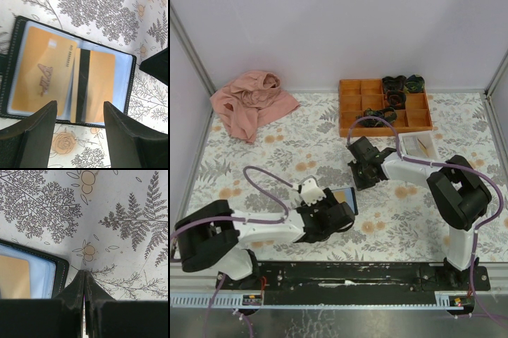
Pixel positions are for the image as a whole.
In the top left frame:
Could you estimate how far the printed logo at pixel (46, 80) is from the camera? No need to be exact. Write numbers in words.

One hundred fifty-eight millimetres.

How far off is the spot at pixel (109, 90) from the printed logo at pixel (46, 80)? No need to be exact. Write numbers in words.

Seventy-nine millimetres.

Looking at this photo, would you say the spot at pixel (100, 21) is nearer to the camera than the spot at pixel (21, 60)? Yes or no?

No.

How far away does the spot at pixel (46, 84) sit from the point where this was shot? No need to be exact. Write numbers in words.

One hundred fifty-nine millimetres.

